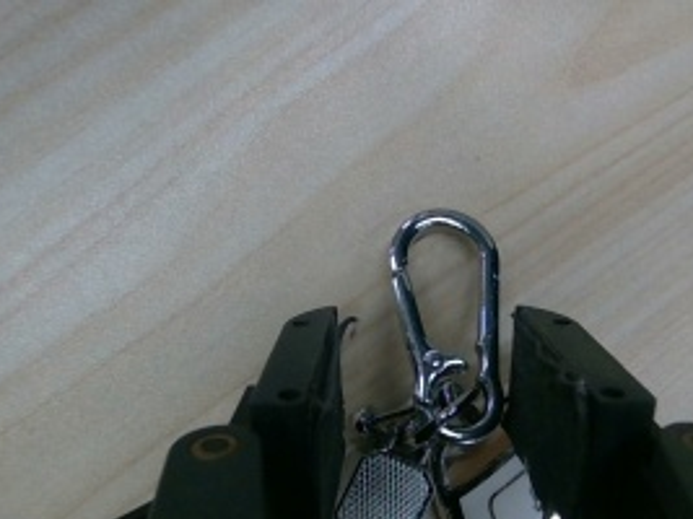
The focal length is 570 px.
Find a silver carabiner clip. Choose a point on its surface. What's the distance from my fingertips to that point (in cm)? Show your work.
Where the fingertips would meet: at (432, 349), depth ≈ 11.4 cm
Silver carabiner clip: at (439, 406), depth ≈ 9.2 cm
Forward = object depth - fingertip depth = 9.2 - 11.4 = -2.2 cm
Right of the fingertips ≈ -0.1 cm
Down from the fingertips ≈ 0.8 cm
Distance = sqrt(forward^2 + right^2 + down^2) = sqrt((-2.2)^2 + (-0.1)^2 + 0.8^2) = 2.3 cm
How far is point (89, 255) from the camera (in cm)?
10.5
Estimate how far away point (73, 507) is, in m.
0.11
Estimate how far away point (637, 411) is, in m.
0.07
